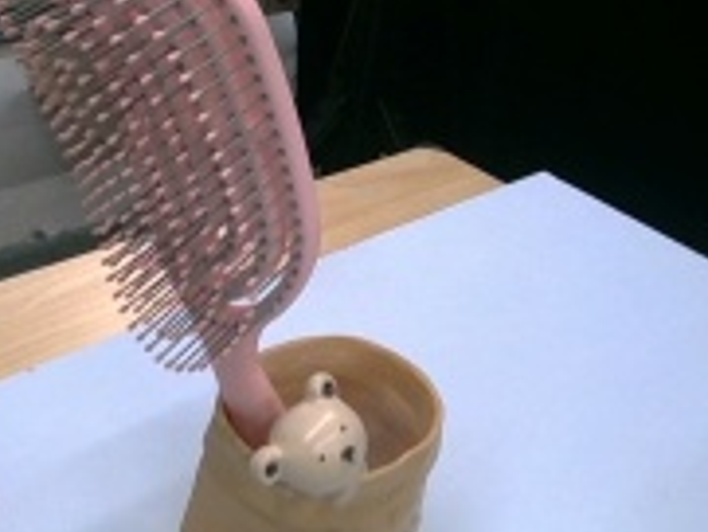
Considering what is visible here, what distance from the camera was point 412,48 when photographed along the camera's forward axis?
5.046 feet

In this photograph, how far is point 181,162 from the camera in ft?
0.66

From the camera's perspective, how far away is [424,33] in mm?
1538

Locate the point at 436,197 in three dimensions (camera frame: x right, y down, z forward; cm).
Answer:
(5.7, -4.8, 61.3)

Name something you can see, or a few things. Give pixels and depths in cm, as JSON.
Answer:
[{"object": "tan soft cup", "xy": [318, 522], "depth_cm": 25.1}, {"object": "pink hairbrush", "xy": [166, 138], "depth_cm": 20.0}]

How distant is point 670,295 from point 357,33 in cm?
103.4

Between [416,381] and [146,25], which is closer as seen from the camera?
[146,25]

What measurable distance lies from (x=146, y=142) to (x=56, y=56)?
0.03m

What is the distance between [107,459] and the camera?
1.114 feet

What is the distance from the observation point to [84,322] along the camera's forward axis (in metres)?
0.44

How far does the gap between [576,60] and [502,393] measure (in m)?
1.07

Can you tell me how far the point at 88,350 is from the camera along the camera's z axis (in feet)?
1.29

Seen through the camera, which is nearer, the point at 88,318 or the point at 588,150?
the point at 88,318

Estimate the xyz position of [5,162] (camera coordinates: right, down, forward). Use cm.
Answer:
(-73.4, -21.9, 174.8)

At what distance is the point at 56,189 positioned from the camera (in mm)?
1681

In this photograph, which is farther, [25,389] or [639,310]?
[639,310]

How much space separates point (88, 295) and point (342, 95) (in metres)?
1.10

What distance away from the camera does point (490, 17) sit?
149.9 cm
